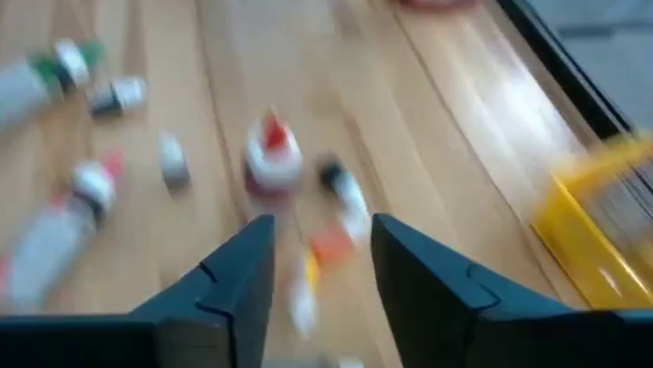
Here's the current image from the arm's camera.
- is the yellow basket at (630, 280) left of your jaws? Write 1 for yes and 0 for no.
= 0
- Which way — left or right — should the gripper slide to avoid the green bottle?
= right
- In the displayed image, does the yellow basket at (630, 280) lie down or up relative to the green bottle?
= down
